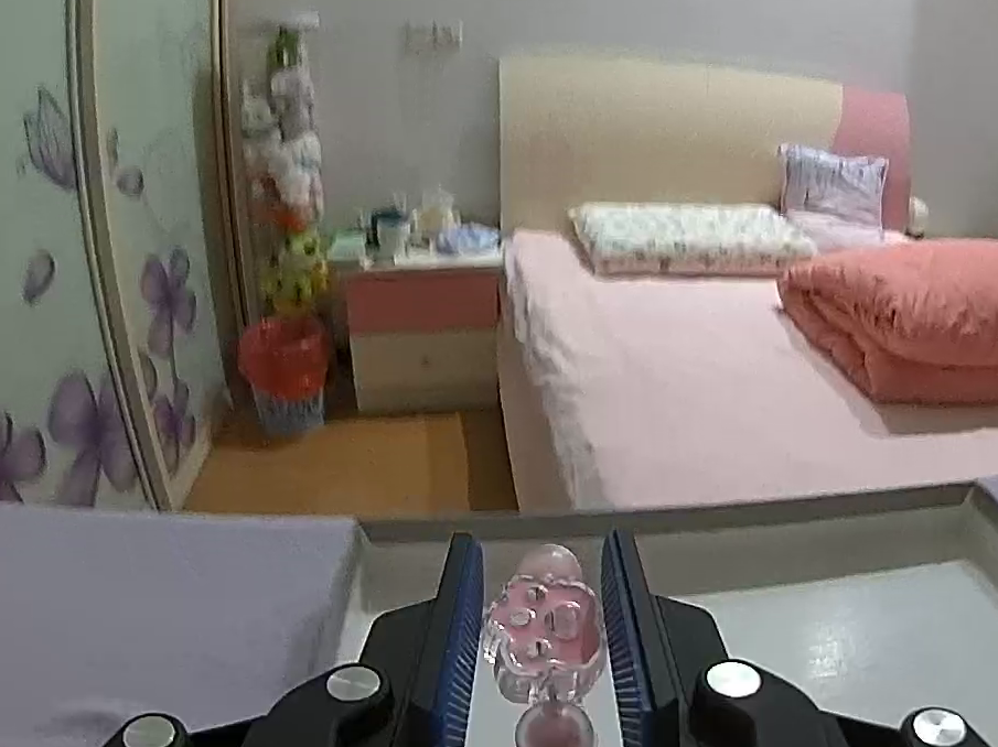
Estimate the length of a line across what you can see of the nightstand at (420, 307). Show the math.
Real size: about 47.0 cm
Edge pixels: (419, 251), (424, 411)
Apparent size = sqrt((424 - 419)^2 + (411 - 251)^2) = 160 px
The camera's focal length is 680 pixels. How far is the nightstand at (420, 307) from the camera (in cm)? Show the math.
Depth = focal length * real size / apparent size = 680 * 47.0 / 160 = 199.8 cm
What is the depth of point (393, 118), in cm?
196.9
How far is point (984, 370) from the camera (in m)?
1.101
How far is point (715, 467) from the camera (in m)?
0.964
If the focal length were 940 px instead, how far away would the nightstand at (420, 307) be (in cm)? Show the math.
Depth = focal length * real size / apparent size = 940 * 47.0 / 160 = 276.1 cm
